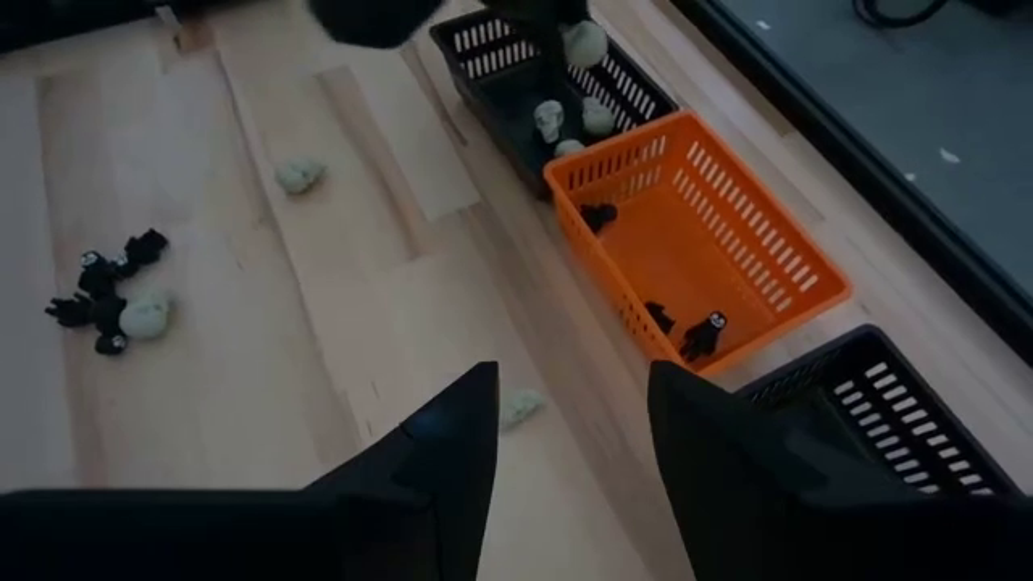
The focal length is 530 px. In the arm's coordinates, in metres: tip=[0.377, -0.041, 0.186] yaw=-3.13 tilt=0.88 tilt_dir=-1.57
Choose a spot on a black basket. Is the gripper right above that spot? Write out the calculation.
Black basket: pixel (848, 392)
Where the gripper would land: (535, 513)
Error right in the image ≈ 0.178 m
Error up in the image ≈ 0.062 m
Image right, in the arm's axes = (cos(yaw), sin(yaw)) = (cos(-3.13), sin(-3.13)) = (-1.000, -0.012)
Image up, in the arm's axes = (-sin(yaw), cos(yaw)) = (0.012, -1.000)
Move = error right × image right + error up × image up = 0.178 × (-1.000, -0.012) + 0.062 × (0.012, -1.000) = (-0.177, -0.064) m
New position = tip + move = (0.377, -0.041) + (-0.177, -0.064) = (0.200, -0.105) m
Distance to move = √((-0.177)² + (-0.064)²) = 0.188 m
Lined up (within 0.02 m)? 0.188 ≥ 0.02, so no
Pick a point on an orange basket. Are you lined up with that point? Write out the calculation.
Orange basket: pixel (701, 250)
Where the gripper would land: (535, 513)
Error right in the image ≈ 0.114 m
Error up in the image ≈ 0.166 m
Image right, in the arm's axes = (cos(yaw), sin(yaw)) = (cos(-3.13), sin(-3.13)) = (-1.000, -0.012)
Image up, in the arm's axes = (-sin(yaw), cos(yaw)) = (0.012, -1.000)
Move = error right × image right + error up × image up = 0.114 × (-1.000, -0.012) + 0.166 × (0.012, -1.000) = (-0.112, -0.167) m
New position = tip + move = (0.377, -0.041) + (-0.112, -0.167) = (0.265, -0.208) m
Distance to move = √((-0.112)² + (-0.167)²) = 0.201 m
Lined up (within 0.02 m)? 0.201 ≥ 0.02, so no
